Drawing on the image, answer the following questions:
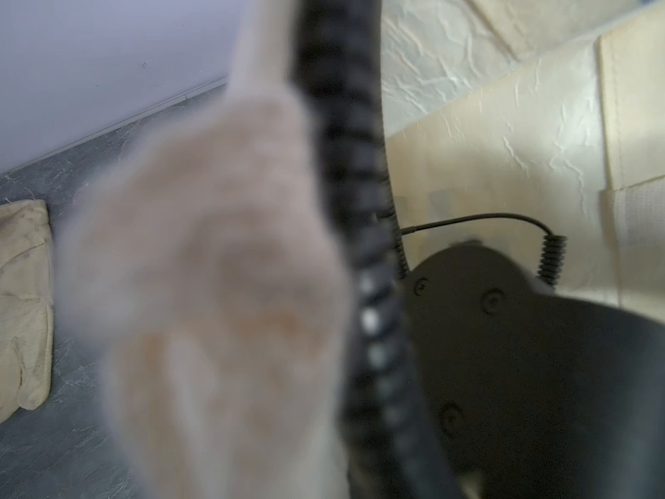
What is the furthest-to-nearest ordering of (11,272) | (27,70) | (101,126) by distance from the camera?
(101,126) → (11,272) → (27,70)

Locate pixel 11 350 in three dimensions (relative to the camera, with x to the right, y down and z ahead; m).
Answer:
(-0.385, 0.113, 0.340)

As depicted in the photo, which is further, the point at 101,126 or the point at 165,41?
the point at 101,126

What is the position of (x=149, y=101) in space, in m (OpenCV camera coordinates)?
(-0.262, -0.199, 0.401)

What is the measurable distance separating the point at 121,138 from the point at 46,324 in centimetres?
24.3

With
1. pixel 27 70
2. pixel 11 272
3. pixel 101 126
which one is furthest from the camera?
pixel 101 126

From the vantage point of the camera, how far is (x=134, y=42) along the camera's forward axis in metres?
0.34

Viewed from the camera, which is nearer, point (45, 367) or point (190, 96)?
point (45, 367)

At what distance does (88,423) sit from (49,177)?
30.9cm

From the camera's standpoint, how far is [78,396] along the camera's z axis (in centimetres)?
33.6

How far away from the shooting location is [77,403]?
334 mm

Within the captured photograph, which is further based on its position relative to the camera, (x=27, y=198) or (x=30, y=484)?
(x=27, y=198)

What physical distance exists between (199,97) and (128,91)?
9.2 centimetres

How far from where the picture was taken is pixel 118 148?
39.3 cm

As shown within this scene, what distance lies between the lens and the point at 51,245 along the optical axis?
1.203 feet

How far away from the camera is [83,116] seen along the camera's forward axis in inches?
15.36

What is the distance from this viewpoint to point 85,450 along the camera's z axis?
0.32 m

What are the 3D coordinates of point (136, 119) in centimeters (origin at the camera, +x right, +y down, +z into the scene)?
(-27.9, -17.3, 39.9)

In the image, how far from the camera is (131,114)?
40.1cm

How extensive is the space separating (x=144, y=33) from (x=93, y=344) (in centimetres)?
35.7

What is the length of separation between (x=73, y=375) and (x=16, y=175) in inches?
10.95

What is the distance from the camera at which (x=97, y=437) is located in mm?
326

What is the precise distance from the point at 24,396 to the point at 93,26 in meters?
0.40
